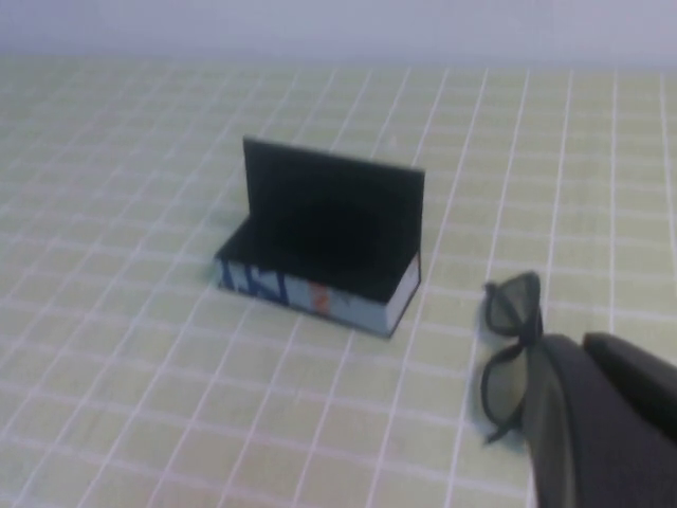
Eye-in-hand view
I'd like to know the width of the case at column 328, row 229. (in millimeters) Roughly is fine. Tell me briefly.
roughly 158 mm
